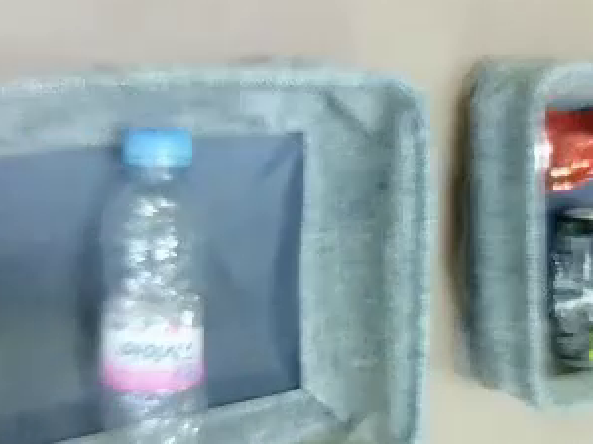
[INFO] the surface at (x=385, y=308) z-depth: 15.5 inches
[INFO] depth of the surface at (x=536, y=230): 15.9 inches
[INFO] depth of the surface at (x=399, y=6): 16.6 inches
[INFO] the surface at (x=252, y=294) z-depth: 16.0 inches
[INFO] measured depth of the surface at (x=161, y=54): 14.5 inches
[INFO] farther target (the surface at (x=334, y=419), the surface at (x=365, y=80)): the surface at (x=334, y=419)
